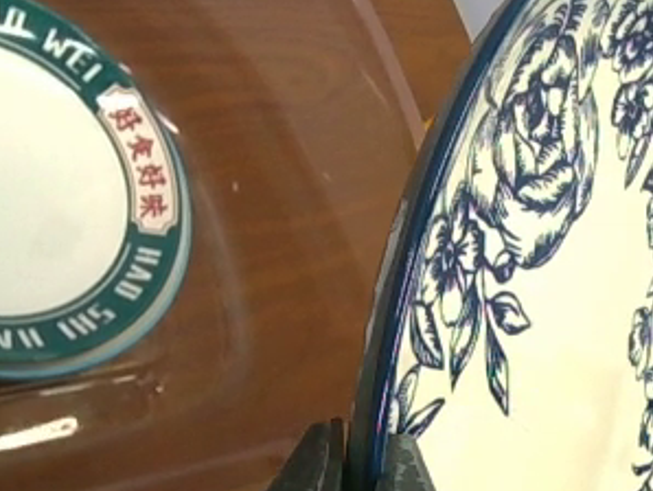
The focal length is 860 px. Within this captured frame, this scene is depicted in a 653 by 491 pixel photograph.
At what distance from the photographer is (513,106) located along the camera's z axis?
0.17 meters

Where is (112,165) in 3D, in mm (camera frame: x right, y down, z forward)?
(-115, -43, 485)

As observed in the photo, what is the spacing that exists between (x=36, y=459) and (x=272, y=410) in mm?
150

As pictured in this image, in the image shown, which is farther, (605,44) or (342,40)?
(342,40)

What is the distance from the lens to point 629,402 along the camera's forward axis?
0.823 feet

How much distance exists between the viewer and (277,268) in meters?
0.58

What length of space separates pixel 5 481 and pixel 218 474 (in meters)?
0.12

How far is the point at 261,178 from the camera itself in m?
0.59

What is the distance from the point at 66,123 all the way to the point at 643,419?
0.34 metres

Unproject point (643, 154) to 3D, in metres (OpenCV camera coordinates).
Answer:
(0.088, -0.025, 0.232)

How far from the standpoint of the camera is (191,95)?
1.907 ft

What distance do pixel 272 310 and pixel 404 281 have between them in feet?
1.44

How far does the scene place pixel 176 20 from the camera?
59.6cm

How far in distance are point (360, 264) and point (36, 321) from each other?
0.27 metres

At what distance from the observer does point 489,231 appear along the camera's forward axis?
0.17 m

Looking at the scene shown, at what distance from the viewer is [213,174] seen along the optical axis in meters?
0.57

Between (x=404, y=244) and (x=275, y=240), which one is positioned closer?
(x=404, y=244)

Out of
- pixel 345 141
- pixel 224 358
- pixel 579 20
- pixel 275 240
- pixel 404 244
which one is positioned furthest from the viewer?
pixel 345 141

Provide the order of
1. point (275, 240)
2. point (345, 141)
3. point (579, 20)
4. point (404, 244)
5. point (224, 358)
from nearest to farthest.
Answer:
1. point (404, 244)
2. point (579, 20)
3. point (224, 358)
4. point (275, 240)
5. point (345, 141)

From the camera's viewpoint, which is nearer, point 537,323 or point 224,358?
point 537,323

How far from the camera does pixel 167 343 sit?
50.0 cm

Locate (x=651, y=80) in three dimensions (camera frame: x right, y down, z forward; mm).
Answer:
(87, -44, 223)
